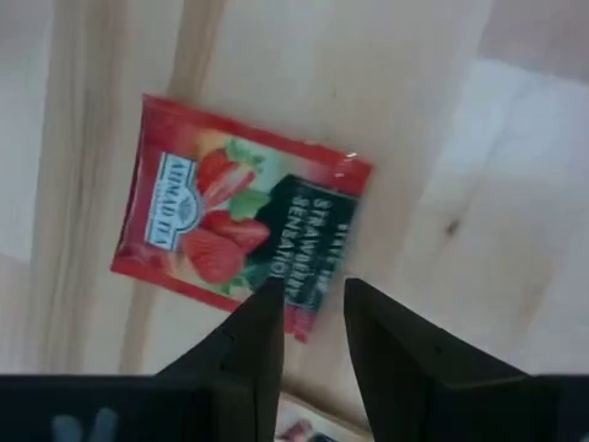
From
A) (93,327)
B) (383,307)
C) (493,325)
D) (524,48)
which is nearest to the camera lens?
(383,307)

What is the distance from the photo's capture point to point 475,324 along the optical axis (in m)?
0.135

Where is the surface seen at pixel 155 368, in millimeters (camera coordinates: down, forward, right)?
(59, 157, -56)

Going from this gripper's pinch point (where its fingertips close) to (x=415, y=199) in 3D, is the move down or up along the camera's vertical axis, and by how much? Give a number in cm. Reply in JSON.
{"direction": "up", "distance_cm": 2.6}

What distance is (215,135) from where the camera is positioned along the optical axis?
0.126 metres

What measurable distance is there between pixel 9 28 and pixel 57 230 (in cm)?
7.1

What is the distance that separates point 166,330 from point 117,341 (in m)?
0.023

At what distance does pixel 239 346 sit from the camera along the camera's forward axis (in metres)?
0.067

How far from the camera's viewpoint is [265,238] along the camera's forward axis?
13.2 cm

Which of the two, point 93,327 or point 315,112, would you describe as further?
point 93,327

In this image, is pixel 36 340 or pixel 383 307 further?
pixel 36 340

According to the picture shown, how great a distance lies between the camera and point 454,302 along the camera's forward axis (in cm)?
13.4

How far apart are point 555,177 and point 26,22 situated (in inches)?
6.90

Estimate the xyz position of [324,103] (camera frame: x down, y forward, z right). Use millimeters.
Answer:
(-36, 124, 9)

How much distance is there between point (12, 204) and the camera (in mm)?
146

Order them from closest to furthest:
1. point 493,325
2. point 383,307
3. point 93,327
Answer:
point 383,307, point 493,325, point 93,327

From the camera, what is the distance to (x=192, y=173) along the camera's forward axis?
12.9 centimetres

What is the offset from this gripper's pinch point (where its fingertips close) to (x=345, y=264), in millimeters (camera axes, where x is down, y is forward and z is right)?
(-5, 26, 11)

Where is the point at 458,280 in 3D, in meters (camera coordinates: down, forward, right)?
(0.019, 0.132, 0.053)

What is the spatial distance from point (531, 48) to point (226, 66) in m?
0.088

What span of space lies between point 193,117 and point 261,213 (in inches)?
1.48

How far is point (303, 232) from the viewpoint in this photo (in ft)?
0.428

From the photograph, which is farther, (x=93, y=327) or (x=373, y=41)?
(x=93, y=327)

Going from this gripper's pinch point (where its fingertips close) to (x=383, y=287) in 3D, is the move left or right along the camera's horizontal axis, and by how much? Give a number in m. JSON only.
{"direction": "right", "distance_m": 0.024}

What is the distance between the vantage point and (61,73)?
131mm

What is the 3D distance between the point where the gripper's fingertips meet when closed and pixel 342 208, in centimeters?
3.1
